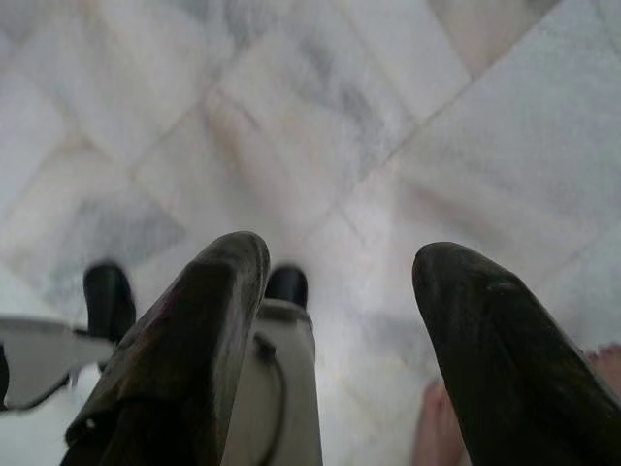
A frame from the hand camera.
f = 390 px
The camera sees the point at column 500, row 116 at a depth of 625mm.
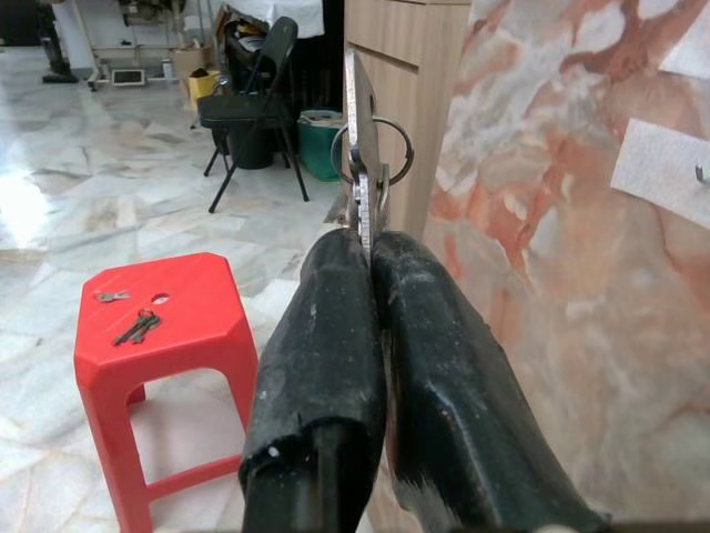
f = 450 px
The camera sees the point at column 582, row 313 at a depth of 275mm.
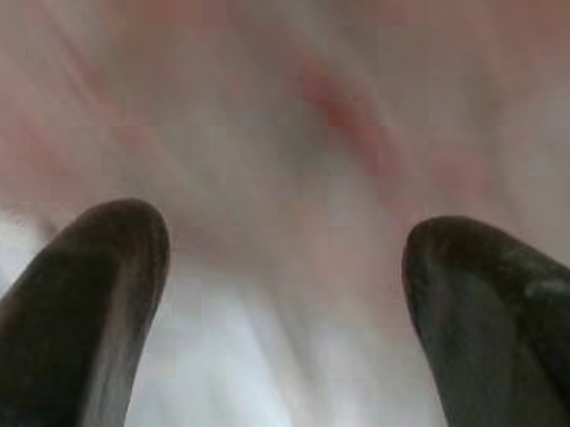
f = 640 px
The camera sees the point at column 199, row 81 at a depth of 211mm.
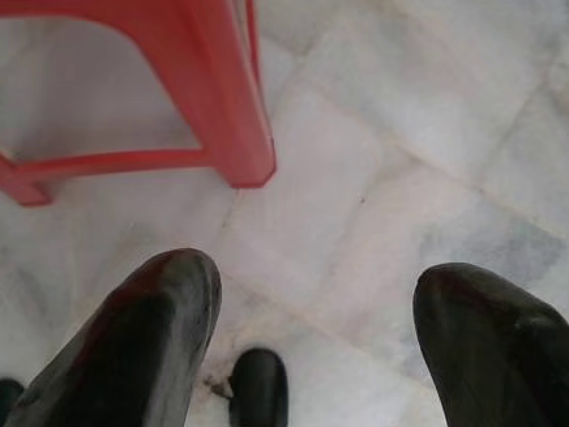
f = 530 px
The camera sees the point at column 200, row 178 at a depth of 666mm.
